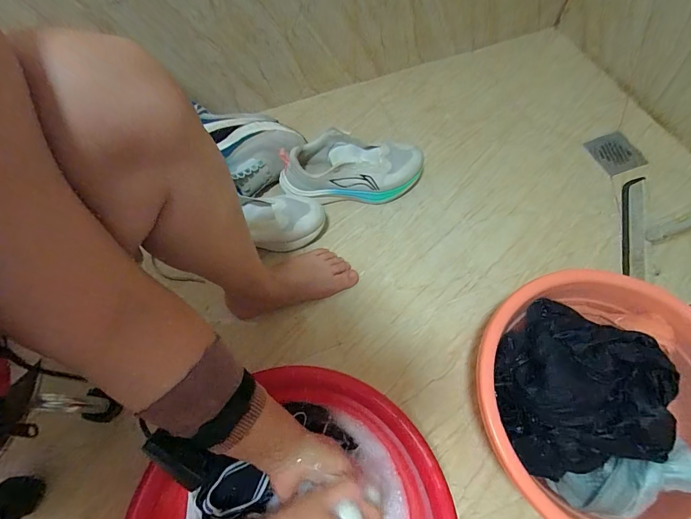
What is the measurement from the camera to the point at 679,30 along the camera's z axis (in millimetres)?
665

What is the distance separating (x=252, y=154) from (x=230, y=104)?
0.224 m

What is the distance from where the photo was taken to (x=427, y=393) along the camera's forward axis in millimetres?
555

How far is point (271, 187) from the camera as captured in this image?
28.69 inches

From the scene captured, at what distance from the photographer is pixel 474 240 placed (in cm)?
65.7

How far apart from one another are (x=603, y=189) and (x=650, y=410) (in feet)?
1.495

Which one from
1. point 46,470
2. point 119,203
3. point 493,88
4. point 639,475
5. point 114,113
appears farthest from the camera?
point 493,88

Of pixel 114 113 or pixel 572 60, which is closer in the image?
pixel 114 113

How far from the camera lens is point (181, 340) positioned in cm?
30.7

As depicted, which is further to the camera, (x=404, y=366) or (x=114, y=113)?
(x=404, y=366)

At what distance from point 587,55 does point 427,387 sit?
88.5cm

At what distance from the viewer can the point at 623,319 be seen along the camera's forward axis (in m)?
0.500

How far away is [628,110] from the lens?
0.781 meters

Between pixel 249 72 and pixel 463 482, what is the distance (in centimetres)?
86.7

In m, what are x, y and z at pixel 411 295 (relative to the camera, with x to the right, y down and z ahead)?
(0.118, 0.065, 0.618)

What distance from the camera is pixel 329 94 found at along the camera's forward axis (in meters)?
0.813

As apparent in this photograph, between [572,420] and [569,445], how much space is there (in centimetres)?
2.9

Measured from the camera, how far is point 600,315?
0.513 meters

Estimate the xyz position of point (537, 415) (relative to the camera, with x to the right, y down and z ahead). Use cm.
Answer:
(24.2, 19.6, 43.7)

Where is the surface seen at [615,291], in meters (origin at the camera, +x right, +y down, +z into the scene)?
(0.390, 0.046, 0.499)

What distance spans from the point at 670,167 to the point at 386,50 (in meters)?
0.680

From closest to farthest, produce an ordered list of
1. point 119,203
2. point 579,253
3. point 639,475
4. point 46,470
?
point 119,203 → point 639,475 → point 46,470 → point 579,253

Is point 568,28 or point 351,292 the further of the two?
point 568,28
